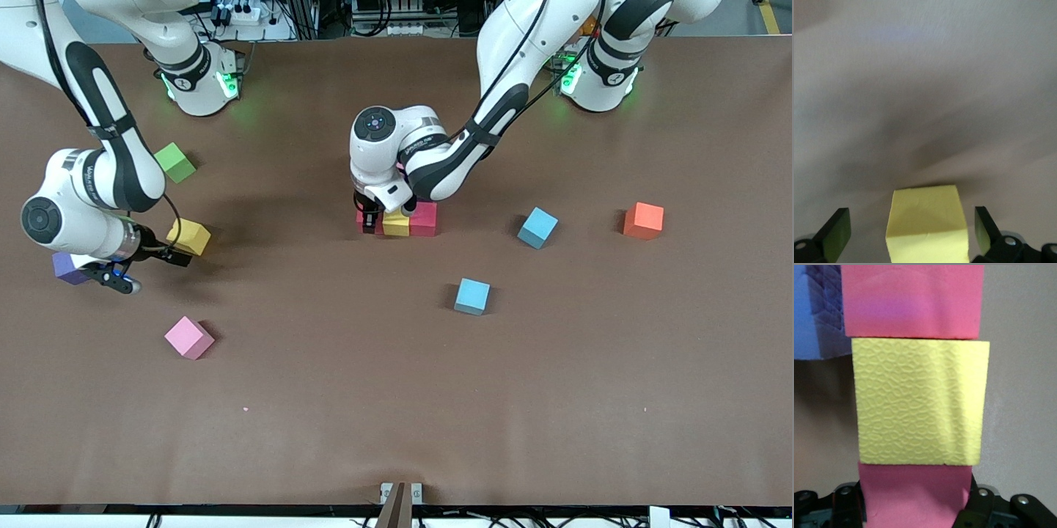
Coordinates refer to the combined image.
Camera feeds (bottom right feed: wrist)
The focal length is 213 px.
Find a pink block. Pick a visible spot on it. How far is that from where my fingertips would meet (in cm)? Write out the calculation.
Where the fingertips would meet: pixel (920, 479), depth ≈ 16.4 cm
Pink block: pixel (913, 501), depth ≈ 11.2 cm
Forward = object depth − fingertip depth = 11.2 − 16.4 = -5.2 cm
Right of the fingertips ≈ -0.1 cm
Down from the fingertips ≈ -0.8 cm
Straight-line distance = √(forward² + right² + down²) = √((-5.2)² + (-0.1)² + (-0.8)²) = 5.3 cm
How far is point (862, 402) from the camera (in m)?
0.096
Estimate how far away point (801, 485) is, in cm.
17.6
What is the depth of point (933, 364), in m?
0.093
